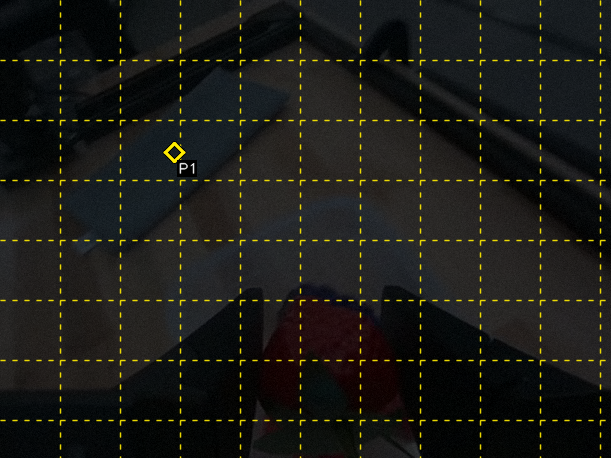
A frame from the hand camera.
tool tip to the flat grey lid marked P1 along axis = 33.2 centimeters
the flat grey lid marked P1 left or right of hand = Left
